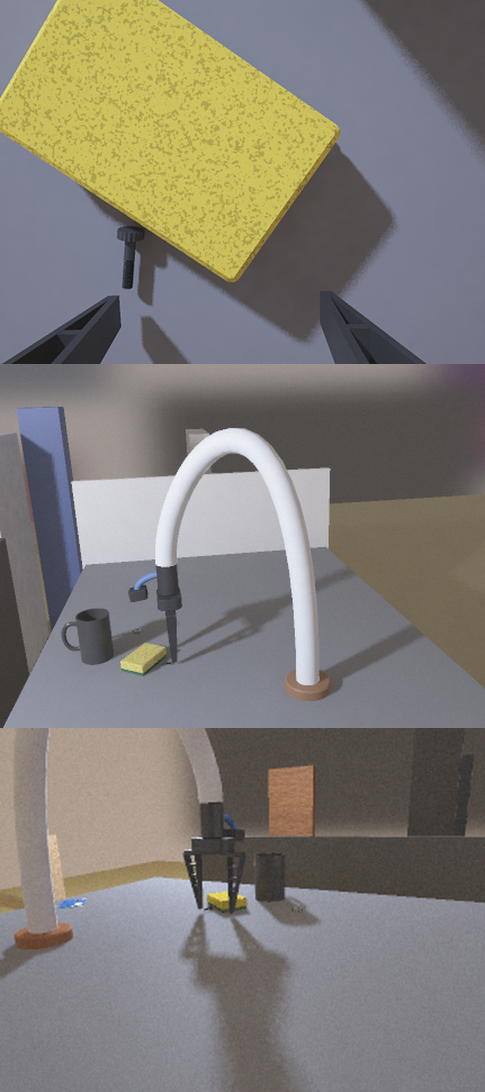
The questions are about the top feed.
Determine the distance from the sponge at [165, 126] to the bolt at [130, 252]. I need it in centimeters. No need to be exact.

Around 5 centimeters, point to point.

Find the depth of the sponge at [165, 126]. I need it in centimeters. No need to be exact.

The camera is 12 centimeters from the sponge at [165, 126].

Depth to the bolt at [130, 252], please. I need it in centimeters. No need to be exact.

Close to 14 centimeters.

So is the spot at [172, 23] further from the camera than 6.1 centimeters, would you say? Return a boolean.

True

